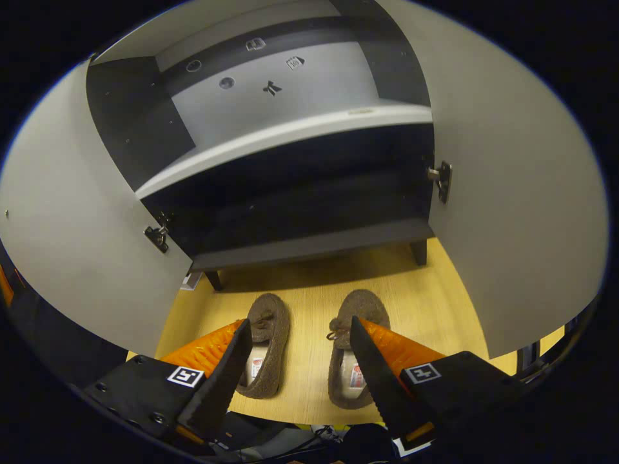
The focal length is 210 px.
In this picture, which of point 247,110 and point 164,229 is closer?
point 164,229

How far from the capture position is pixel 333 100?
0.384m

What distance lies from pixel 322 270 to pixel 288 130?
1.062ft

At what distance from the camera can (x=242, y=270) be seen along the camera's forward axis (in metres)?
0.483

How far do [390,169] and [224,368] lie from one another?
0.563 metres

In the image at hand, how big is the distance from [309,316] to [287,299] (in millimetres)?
64

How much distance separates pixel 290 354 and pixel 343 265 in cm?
23.1

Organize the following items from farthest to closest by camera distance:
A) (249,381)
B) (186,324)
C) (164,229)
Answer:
(186,324) > (164,229) > (249,381)

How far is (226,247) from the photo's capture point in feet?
1.257

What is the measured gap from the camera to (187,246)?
36.3cm

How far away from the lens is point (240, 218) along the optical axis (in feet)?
1.505

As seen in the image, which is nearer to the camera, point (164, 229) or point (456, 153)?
point (456, 153)

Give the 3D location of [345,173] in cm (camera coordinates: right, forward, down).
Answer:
(9.7, 52.3, -18.0)

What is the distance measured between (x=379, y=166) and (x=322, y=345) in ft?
1.655

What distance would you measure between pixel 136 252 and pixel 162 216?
0.100 metres

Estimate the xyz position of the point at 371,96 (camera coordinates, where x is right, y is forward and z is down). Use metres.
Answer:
(0.152, 0.367, -0.365)

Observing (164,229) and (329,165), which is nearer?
(164,229)

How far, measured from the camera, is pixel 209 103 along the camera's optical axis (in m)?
0.372

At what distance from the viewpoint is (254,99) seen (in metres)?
0.378

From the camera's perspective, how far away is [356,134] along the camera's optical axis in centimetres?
46.3

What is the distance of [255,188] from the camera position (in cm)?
56.2

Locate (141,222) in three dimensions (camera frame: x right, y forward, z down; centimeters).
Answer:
(-28.1, 25.7, -2.1)

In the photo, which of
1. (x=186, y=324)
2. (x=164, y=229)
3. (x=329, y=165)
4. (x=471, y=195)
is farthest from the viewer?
(x=329, y=165)
